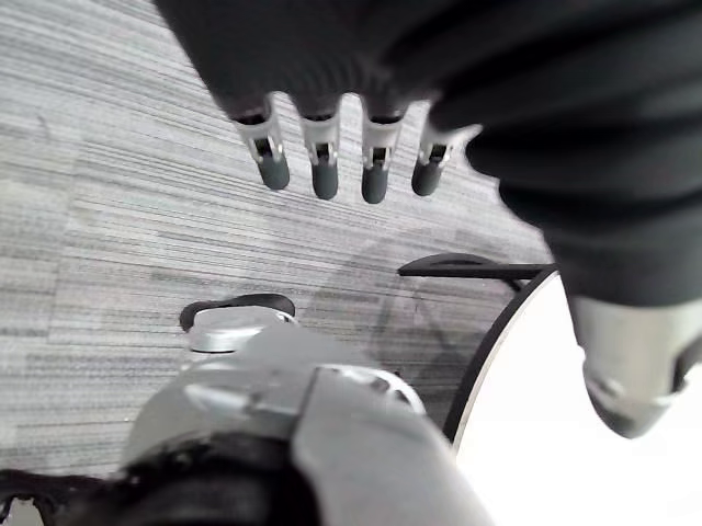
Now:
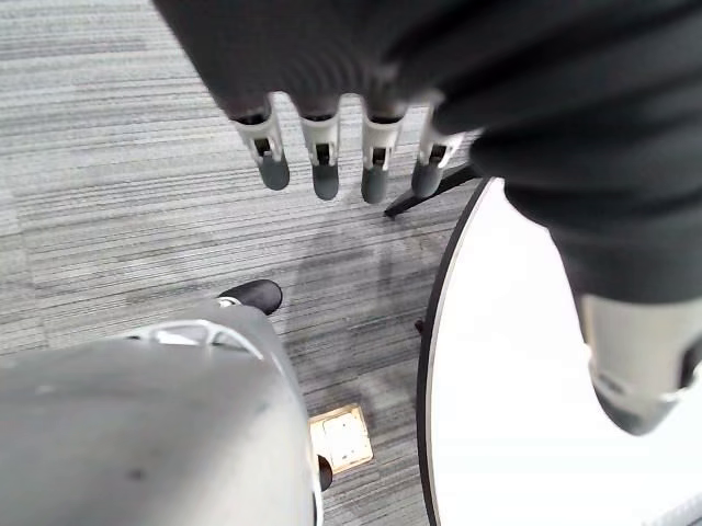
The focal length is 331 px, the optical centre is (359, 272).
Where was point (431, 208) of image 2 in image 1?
[433, 280]
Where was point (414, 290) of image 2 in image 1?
[399, 344]
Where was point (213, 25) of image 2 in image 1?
on the gripper
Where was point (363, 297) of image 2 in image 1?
[358, 337]
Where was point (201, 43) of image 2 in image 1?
on the gripper
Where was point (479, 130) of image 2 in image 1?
on the gripper
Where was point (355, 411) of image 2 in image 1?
hidden
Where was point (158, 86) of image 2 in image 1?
hidden
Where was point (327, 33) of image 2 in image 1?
on the gripper
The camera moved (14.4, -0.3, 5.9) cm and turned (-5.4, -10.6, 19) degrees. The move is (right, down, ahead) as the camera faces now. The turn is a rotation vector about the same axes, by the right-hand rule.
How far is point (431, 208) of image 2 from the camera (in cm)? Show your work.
Match in image 1: (433, 280)
Lens distortion: small
Corrected for the turn = (433, 280) rotated by (5.4, 10.6, -19) degrees = (494, 212)
Disparity in x = 494 - 431 = 63 px
Pixels from centre = 494 - 359 = 135 px
Depth = (focal length × move right - pixels from centre × move ahead) / disparity = (331 × 14.4 - 135 × 5.9) / 63 = (4766.4 - 796.5) / 63 = 3969.9 / 63 = 63.0 cm
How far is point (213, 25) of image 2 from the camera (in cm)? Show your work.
Match in image 1: it moves with the camera, so can't triangulate
Depth by eye ≈ 6.4 cm
